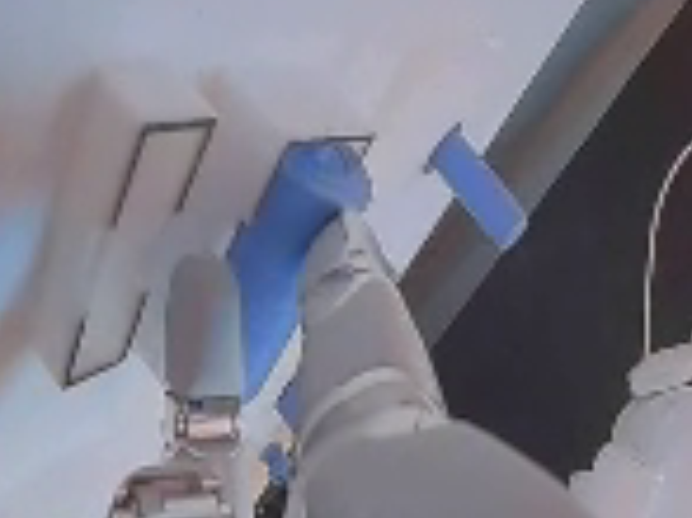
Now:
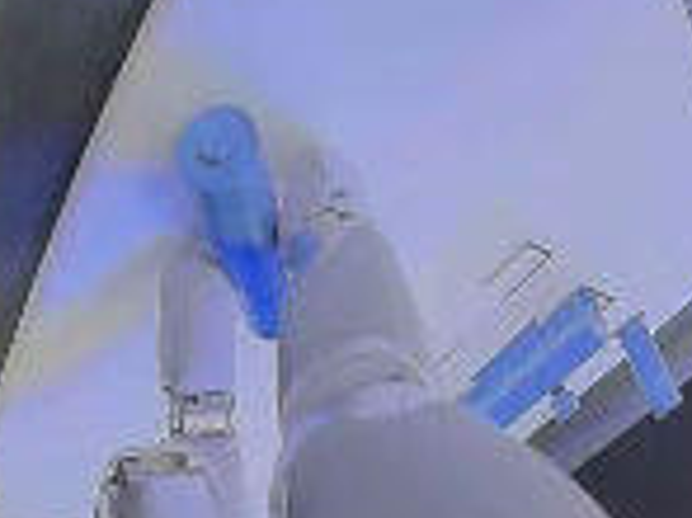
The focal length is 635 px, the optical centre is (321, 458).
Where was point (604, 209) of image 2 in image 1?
[322, 21]
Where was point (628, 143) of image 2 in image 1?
out of view
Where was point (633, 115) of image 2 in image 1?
out of view
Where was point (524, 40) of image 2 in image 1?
out of view
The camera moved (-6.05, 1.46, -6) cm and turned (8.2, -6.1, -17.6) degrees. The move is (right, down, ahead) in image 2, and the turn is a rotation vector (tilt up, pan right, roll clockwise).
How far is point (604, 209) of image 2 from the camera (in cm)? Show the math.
Match in image 1: (322, 21)
Lens distortion: too large to triangulate
Estimated depth ≈ 19.3 cm
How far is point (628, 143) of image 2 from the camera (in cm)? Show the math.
Match in image 1: out of view, so can't triangulate
Estimated depth ≈ 16.7 cm
